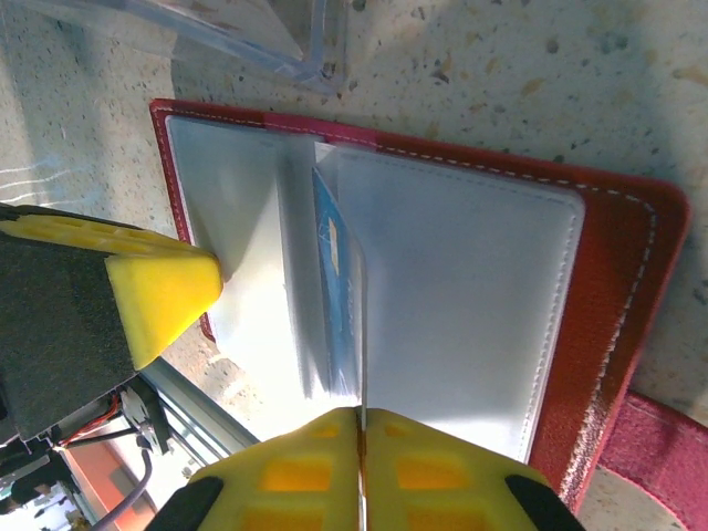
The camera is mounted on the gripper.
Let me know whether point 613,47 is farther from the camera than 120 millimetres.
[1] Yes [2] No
[2]
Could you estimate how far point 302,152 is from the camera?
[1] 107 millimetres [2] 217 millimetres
[1]
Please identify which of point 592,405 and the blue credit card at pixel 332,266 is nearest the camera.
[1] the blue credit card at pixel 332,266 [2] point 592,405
[2]
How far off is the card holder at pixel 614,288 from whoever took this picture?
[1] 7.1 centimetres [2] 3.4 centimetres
[1]
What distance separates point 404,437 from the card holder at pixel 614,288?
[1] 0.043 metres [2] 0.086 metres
[1]
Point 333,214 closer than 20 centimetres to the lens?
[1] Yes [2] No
[1]
